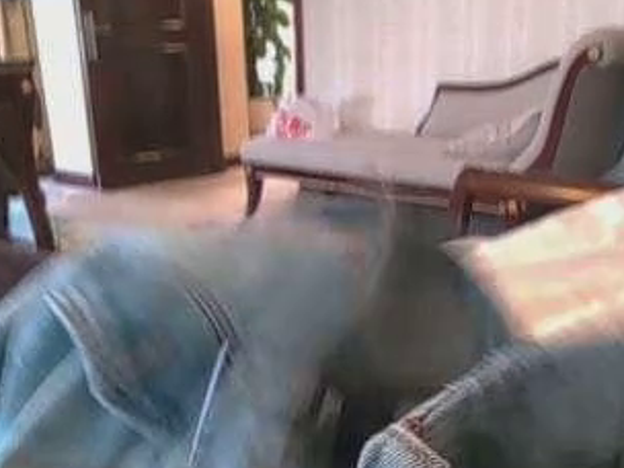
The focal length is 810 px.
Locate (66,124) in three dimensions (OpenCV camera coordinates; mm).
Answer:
(-1406, -620, 4818)

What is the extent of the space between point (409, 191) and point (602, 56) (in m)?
0.902

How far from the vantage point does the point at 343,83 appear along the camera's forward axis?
176.08 inches

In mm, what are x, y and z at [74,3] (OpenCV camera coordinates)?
(-1263, -1223, 4555)

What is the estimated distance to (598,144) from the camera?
323.2 cm

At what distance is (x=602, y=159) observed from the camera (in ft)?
10.901

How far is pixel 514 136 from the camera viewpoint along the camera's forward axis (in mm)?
3147

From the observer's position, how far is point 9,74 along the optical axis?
3.009m

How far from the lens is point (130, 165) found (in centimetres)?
485.9

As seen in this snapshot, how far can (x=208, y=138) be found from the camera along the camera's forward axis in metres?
5.160

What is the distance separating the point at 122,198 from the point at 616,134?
2.609 m

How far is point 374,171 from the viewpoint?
354.4cm

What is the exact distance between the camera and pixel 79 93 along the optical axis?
15.344 ft

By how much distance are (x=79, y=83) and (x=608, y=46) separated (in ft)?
9.659

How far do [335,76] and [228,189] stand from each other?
2.854 feet

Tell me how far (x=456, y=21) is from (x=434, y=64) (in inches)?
9.10

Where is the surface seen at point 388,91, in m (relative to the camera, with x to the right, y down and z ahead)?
(0.405, -0.733, 4.287)
